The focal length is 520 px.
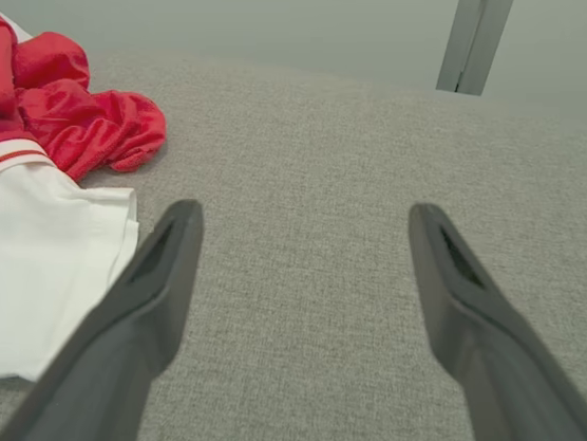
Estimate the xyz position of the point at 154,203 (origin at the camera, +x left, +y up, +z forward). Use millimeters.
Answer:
(78, 10, 288)

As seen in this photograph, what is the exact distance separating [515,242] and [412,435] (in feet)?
0.446

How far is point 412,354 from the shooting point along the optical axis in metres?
0.227

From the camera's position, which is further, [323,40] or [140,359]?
[323,40]

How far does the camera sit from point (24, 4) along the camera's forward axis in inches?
30.75

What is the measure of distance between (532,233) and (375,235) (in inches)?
3.68

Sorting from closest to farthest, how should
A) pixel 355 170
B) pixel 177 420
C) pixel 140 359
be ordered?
pixel 140 359 → pixel 177 420 → pixel 355 170

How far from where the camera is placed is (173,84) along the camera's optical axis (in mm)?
423

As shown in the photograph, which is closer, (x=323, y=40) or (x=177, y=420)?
(x=177, y=420)

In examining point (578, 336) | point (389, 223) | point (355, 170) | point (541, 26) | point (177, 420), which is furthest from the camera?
point (541, 26)

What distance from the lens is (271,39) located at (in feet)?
2.577

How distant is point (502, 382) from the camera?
0.071 metres

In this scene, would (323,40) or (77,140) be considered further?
(323,40)

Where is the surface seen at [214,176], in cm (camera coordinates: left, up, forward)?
(4.8, 2.7, 31.2)

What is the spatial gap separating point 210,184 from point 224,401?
137 millimetres

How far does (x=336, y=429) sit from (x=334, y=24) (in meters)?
0.678

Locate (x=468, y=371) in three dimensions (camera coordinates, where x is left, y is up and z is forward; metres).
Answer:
(-0.027, -0.023, 0.080)

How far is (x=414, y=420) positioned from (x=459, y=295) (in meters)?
0.142

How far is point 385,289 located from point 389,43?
24.10 inches

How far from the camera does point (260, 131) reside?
360 mm

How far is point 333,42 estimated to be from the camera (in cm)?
78.0

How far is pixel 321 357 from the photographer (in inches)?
8.75

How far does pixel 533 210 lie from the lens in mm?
313
